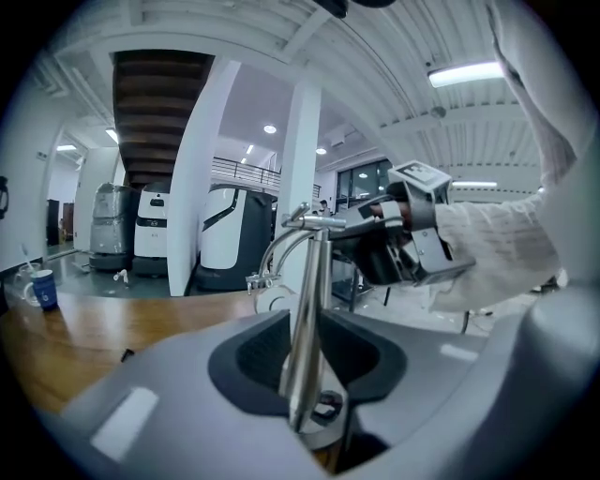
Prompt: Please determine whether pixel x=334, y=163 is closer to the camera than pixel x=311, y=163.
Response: no

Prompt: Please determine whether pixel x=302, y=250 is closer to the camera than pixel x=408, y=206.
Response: no

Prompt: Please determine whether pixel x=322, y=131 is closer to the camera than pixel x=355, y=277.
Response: no

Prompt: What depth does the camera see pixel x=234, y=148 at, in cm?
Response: 467.5

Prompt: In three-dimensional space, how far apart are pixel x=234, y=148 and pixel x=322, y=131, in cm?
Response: 342.4

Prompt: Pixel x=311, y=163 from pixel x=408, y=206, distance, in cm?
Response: 108.1

